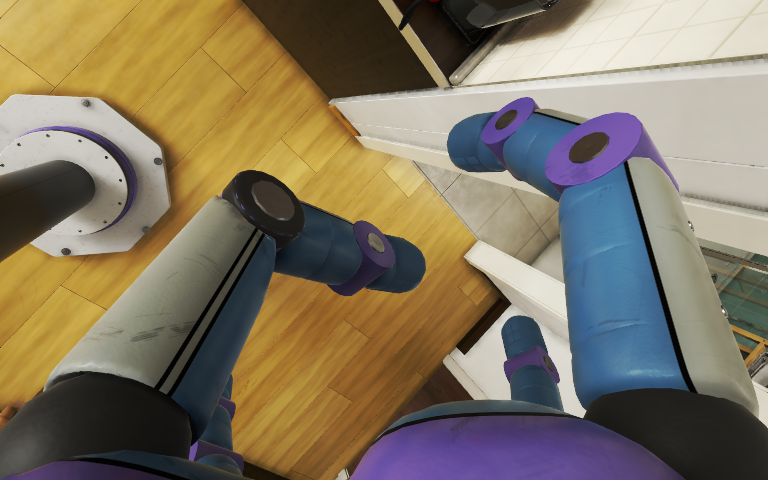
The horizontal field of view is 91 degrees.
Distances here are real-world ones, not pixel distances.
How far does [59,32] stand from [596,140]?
1560 mm

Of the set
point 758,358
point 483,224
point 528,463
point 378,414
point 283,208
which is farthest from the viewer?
point 758,358

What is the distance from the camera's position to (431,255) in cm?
185.0

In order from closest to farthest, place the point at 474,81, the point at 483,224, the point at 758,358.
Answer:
1. the point at 474,81
2. the point at 483,224
3. the point at 758,358

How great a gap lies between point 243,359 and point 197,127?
3.214 ft

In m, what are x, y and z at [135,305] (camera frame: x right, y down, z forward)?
(-0.040, 0.011, 0.061)

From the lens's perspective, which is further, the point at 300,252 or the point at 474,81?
the point at 474,81

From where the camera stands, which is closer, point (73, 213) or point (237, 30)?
point (73, 213)

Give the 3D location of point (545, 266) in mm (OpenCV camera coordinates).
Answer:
(876, 144, 2039)

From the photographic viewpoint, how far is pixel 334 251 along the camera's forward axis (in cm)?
11.1

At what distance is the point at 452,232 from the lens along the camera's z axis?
185.4cm

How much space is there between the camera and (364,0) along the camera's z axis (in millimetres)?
649

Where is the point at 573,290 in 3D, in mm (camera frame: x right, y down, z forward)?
(35, 9, 69)

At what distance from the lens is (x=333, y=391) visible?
188.4cm

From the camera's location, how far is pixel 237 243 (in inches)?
3.12

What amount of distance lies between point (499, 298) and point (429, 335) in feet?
1.49

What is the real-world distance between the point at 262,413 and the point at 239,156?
1.19 m

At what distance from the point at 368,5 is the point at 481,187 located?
1.29 meters

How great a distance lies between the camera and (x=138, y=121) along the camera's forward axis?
1251mm

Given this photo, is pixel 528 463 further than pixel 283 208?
No

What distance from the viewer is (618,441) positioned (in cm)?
3.0

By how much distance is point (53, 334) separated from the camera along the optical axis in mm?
1351

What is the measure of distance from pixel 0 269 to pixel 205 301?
66.97 inches
